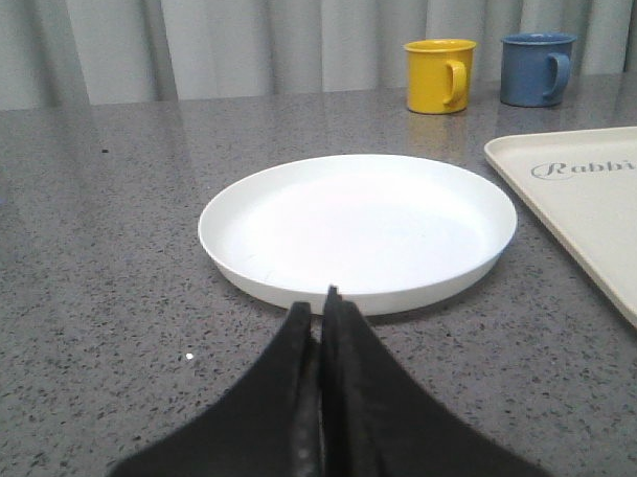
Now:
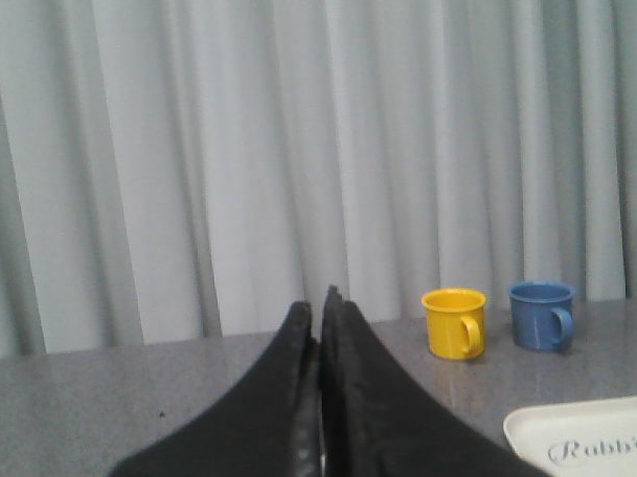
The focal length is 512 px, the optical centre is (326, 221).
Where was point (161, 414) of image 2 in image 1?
[105, 153]
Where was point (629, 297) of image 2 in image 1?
[626, 71]
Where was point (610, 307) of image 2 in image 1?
[606, 78]
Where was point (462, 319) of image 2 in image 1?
[448, 61]
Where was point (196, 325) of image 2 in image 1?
[147, 86]
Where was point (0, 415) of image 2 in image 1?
out of view
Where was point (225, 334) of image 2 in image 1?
[181, 98]
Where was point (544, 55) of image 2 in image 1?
out of view
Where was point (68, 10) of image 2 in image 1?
out of view
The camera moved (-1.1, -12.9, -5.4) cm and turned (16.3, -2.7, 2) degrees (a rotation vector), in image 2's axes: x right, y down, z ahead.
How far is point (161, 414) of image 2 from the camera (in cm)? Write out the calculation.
In image 1: (105, 153)
Lens distortion: small
Corrected for the turn = (105, 153) rotated by (-16.3, 2.7, -2) degrees = (133, 307)
Shift in y = 307 − 414 = -107 px
Pixels from centre = 307 − 221 = 86 px
Depth = (focal length × move down − pixels from centre × move ahead) / shift = (512 × (-12.9) − 86 × (-5.4)) / (-107) = (-6604.8 − (-464.4)) / (-107) = -6140.4 / (-107) = 57.4 cm
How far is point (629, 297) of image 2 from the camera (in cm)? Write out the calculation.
In image 1: (626, 71)
Lens distortion: small
Corrected for the turn = (626, 71) rotated by (-16.3, 2.7, -2) degrees = (642, 208)
Shift in y = 208 − 297 = -89 px
Pixels from centre = 208 − 221 = -13 px
Depth = (focal length × move down − pixels from centre × move ahead) / shift = (512 × (-12.9) − (-13) × (-5.4)) / (-89) = (-6604.8 − 70.2) / (-89) = -6675 / (-89) = 75.0 cm
